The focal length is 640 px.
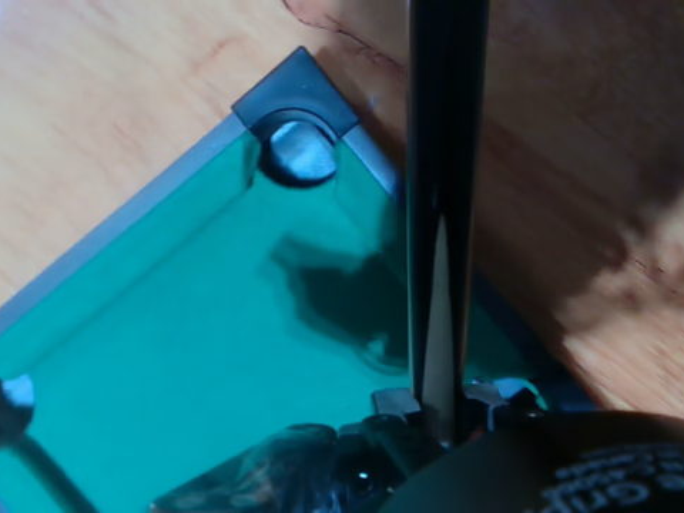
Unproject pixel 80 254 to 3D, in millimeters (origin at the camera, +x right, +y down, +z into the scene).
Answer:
(-109, -1, 268)

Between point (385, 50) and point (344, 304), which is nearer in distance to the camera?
point (344, 304)

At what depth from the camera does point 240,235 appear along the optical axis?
0.283 m

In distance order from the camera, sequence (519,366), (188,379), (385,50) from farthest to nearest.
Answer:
(385,50), (188,379), (519,366)

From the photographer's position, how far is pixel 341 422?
0.290 m

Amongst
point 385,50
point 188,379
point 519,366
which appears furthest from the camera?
point 385,50

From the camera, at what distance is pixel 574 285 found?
33.7 centimetres

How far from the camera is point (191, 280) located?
285mm

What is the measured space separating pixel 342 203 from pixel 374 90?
0.087m

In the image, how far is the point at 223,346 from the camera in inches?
11.35

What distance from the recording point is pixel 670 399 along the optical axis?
342 millimetres

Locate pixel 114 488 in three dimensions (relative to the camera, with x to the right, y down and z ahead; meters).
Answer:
(-0.103, 0.105, 0.292)

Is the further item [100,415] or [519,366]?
[100,415]

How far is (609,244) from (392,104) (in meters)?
0.132

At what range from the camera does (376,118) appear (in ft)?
1.083

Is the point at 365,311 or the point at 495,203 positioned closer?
the point at 365,311

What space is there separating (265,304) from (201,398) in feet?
0.170

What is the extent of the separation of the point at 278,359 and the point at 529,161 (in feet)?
0.532

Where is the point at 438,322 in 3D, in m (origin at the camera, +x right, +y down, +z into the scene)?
(0.021, 0.014, 0.141)

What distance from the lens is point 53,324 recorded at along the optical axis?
0.271 meters

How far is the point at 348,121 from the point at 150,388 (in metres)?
0.147

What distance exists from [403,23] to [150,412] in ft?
0.740

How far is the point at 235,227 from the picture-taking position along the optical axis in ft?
0.928
